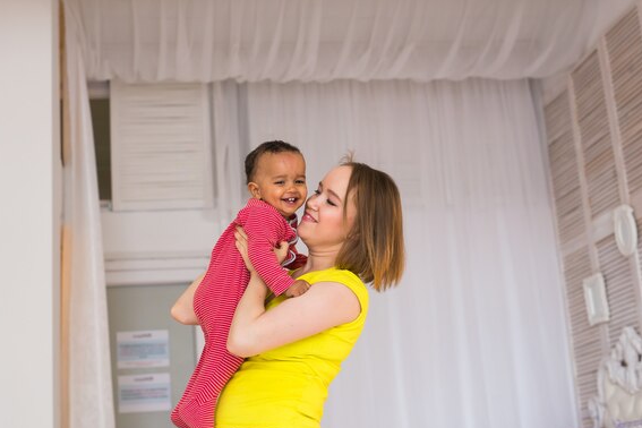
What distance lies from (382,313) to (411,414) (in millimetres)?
472

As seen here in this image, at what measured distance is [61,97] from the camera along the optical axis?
12.5 feet

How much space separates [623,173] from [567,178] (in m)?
0.56

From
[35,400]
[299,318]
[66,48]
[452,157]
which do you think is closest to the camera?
[299,318]

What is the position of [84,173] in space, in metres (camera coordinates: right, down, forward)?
(-0.95, -0.16, 3.81)

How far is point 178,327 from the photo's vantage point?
429 cm

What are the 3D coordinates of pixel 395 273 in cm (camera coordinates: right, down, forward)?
(14, 11, 172)

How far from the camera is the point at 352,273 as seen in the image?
1700 millimetres

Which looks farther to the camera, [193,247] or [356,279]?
[193,247]

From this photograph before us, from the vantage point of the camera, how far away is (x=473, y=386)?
4292mm

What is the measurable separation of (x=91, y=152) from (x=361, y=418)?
5.33 ft

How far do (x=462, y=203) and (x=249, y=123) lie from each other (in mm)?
1080

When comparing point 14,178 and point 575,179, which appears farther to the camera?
point 575,179

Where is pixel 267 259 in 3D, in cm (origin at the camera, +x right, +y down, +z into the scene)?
(-9, 8, 167)

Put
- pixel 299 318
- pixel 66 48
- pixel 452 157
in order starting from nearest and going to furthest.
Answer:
pixel 299 318 < pixel 66 48 < pixel 452 157

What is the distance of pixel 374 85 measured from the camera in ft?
15.0

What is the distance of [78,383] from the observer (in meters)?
3.56

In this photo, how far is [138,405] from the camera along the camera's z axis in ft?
13.8

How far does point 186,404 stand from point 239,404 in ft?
0.35

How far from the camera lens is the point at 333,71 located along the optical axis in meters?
4.24

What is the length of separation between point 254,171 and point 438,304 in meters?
2.42

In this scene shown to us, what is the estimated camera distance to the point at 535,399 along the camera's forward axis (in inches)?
171

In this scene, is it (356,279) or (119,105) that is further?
(119,105)
